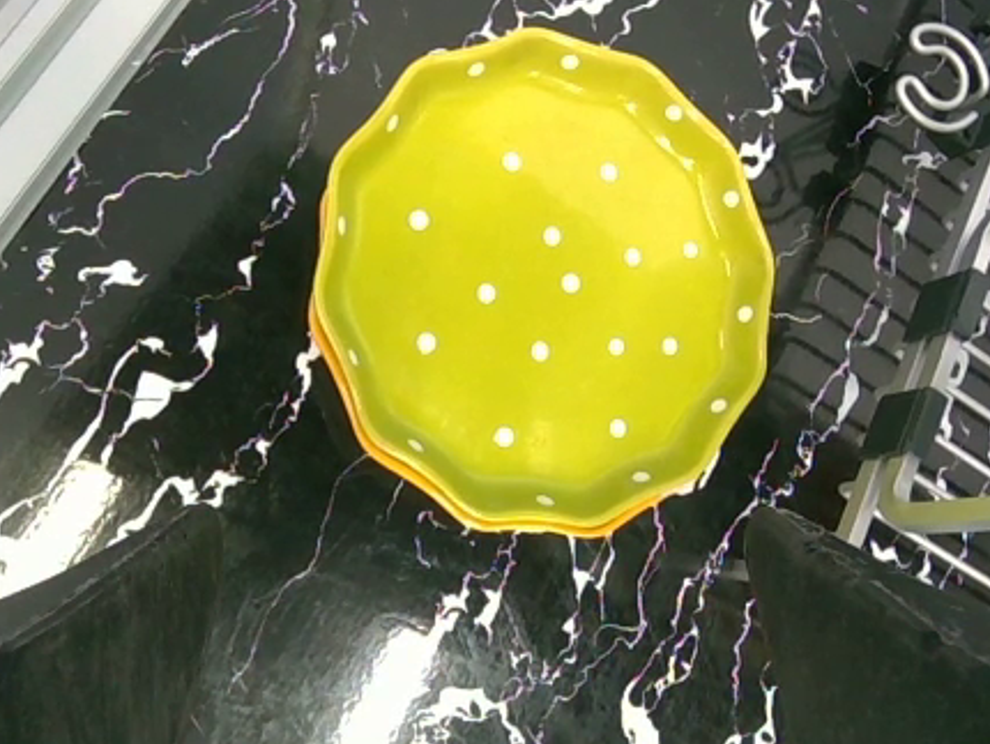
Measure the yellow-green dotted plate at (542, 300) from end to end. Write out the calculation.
Real size ~ 19.5 cm
Edges: (521, 529), (564, 38)
Apparent size = sqrt((564 - 521)**2 + (529 - 38)**2) = 493 px
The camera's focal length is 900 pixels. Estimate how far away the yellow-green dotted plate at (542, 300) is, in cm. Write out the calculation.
Distance from the camera = focal length * real size / apparent size = 900 * 19.5 / 493 = 35.6 cm
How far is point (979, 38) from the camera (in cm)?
48.6
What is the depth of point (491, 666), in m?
0.371
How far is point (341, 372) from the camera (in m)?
0.333
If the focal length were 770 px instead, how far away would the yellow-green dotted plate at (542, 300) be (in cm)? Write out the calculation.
Distance from the camera = focal length * real size / apparent size = 770 * 19.5 / 493 = 30.5 cm
